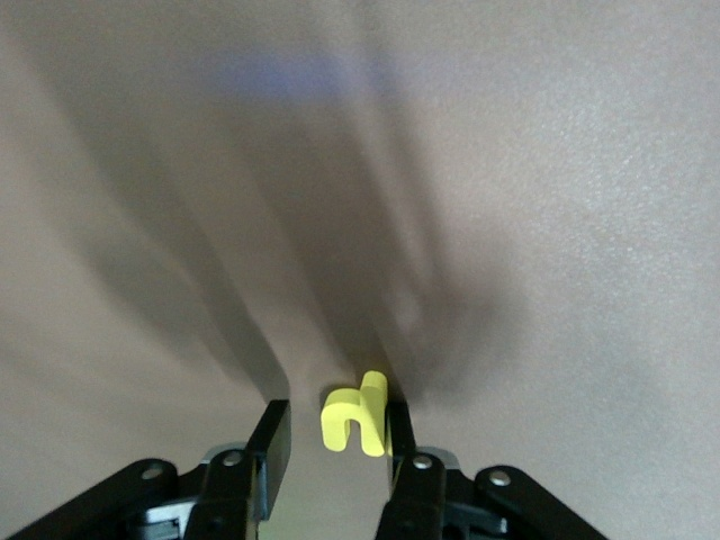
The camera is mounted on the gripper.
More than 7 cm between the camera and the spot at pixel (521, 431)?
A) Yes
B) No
A)
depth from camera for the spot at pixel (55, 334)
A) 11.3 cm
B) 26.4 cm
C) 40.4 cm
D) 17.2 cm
D)
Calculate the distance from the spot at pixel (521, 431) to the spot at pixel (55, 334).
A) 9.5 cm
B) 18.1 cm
B)
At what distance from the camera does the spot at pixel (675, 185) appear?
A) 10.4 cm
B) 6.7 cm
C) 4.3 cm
A)
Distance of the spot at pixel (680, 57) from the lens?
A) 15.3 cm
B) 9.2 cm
B)
